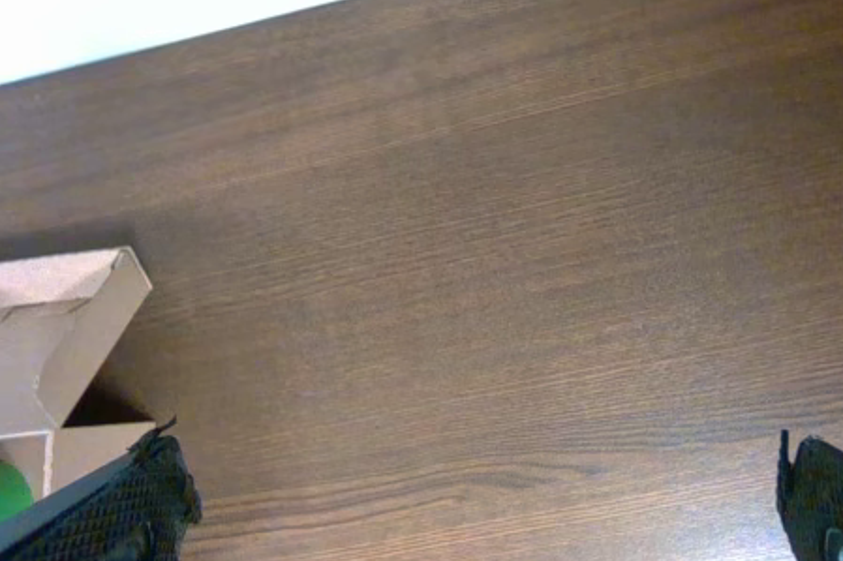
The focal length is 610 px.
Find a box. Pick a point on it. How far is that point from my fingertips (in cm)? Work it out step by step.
Where the fingertips would meet: pixel (488, 469), depth: about 9.5 cm
Box: pixel (10, 325), depth: about 45.5 cm
Ahead = object depth - fingertip depth = 45.5 - 9.5 = 36.0 cm
Right of the fingertips: about -36.1 cm
Down from the fingertips: about 2.6 cm
Distance = sqrt(ahead^2 + right^2 + down^2) = sqrt(36.0^2 + (-36.1)^2 + 2.6^2) = 51.0 cm
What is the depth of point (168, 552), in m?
0.088
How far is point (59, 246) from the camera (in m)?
0.503
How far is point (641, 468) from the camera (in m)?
0.424
